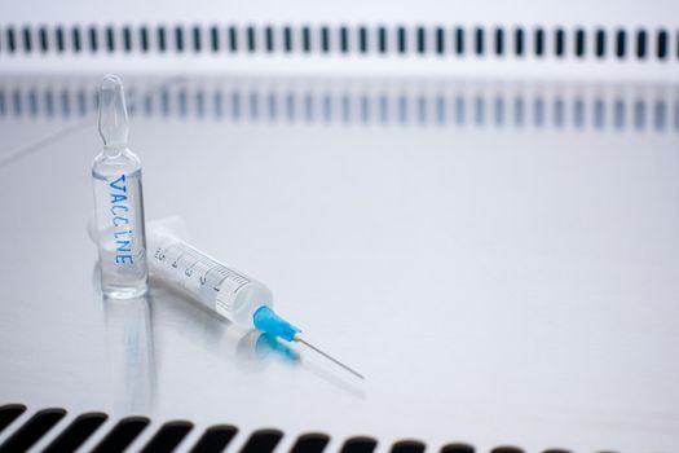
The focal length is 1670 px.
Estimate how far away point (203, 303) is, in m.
0.459
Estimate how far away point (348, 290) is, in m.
0.471
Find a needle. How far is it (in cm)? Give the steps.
Pixel: (329, 357)
Endpoints: (295, 337), (364, 378)
Size in pixels = √((364 − 295)² + (378 − 337)²) = 80 px
Real size ≈ 2.1 cm
Distance from the camera = focal length × real size / size in pixels = 1670 × 2.1 / 80 = 43.8 cm
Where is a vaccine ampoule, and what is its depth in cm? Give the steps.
Pixel: (118, 199)
Endpoints: (110, 75), (126, 298)
Size in pixels = √((126 − 110)² + (298 − 75)²) = 224 px
Real size ≈ 6.2 cm
Distance from the camera = focal length × real size / size in pixels = 1670 × 6.2 / 224 = 46.2 cm
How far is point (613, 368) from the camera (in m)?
0.419
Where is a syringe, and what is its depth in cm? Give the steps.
Pixel: (219, 286)
Endpoints: (146, 240), (364, 377)
Size in pixels = √((364 − 146)² + (377 − 240)²) = 257 px
Real size ≈ 7.0 cm
Distance from the camera = focal length × real size / size in pixels = 1670 × 7.0 / 257 = 45.5 cm
